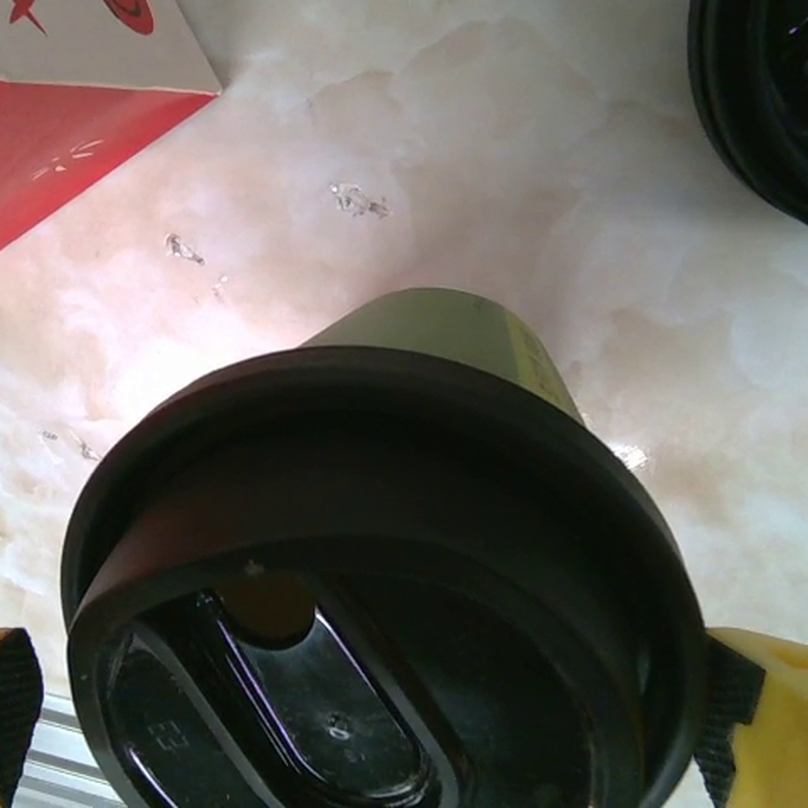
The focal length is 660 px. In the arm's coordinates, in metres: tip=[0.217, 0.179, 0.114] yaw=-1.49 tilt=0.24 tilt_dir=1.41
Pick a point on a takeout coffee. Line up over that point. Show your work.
Takeout coffee: pixel (379, 505)
Where the gripper would land: (359, 661)
Offset right in the picture: about 0.005 m
Offset up in the picture: about 0.034 m
Picture right, in the arm's axes = (cos(yaw), sin(yaw)) = (cos(-1.49), sin(-1.49)) = (0.081, -0.997)
Picture up, in the arm's axes = (-sin(yaw), cos(yaw)) = (0.997, 0.081)
Move = offset right * picture right + offset up * picture up = 0.005 * (0.081, -0.997) + 0.034 * (0.997, 0.081) = (0.034, -0.002) m
Target = tip + move = (0.217, 0.179) + (0.034, -0.002) = (0.251, 0.177) m
Distance to move = sqrt(0.034^2 + (-0.002)^2) = 0.034 m
Lined up already (within 0.02 m)? 0.034 >= 0.02, so no
